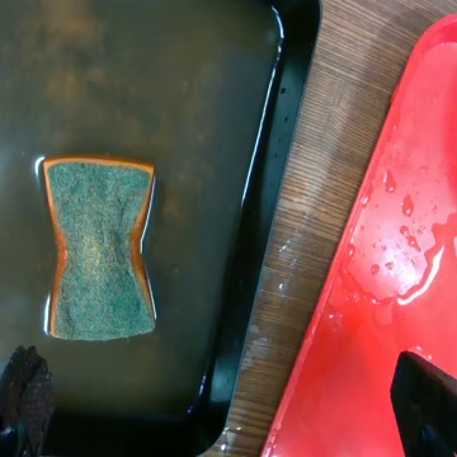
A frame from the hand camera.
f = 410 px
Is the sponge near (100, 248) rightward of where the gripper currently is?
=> No.
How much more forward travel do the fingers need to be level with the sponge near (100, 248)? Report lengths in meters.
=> 0.107 m.
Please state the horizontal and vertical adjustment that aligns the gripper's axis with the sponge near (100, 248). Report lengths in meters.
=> Left 0.059 m / down 0.025 m.
